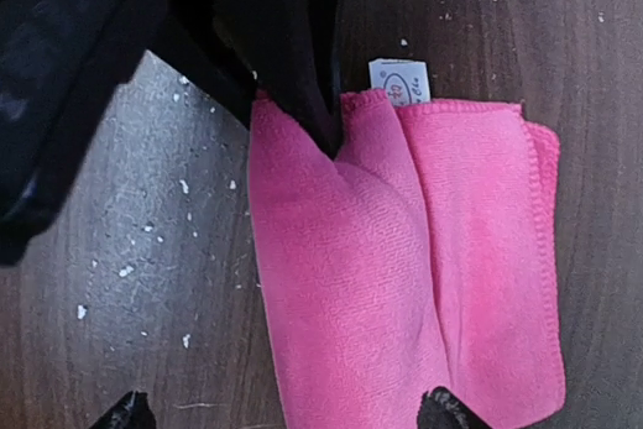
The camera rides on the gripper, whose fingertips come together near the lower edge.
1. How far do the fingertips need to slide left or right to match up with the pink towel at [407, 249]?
Right by 0.037 m.
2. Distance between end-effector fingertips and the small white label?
About 0.141 m.
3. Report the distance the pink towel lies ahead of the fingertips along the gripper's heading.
About 0.044 m.
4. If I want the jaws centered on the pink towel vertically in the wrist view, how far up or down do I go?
Up by 0.020 m.
